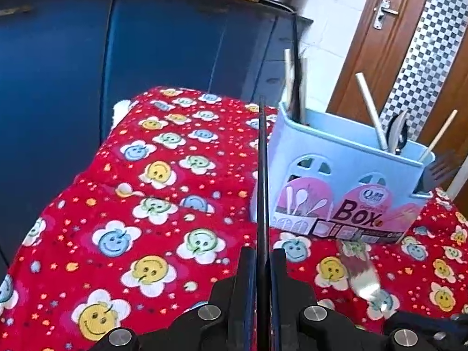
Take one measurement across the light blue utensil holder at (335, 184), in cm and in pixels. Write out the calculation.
True size ≈ 12.6 cm
Opposite edges: (334, 237), (360, 123)
Apparent size = √((360 - 334)² + (237 - 123)²) = 117 px
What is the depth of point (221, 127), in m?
0.434
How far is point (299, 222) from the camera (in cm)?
28.4
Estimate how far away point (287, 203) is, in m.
0.270
